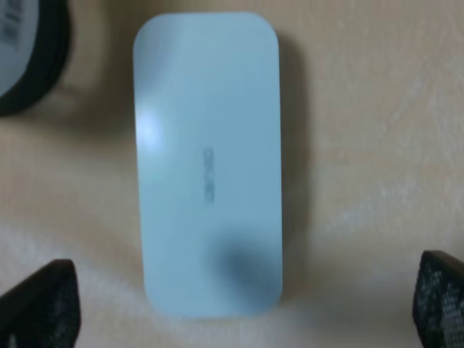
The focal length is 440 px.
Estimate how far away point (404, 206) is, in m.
0.204
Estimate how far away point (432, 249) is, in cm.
20.6
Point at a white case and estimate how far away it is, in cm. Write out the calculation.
Location: (206, 163)
Endpoints: (137, 167), (279, 163)
Size in pixels = √((279 - 137)² + (167 - 163)²) = 142 px
Real size ≈ 6.0 cm
Distance = focal length × real size / size in pixels = 440 × 6.0 / 142 = 18.6 cm
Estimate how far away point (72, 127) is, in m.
0.205
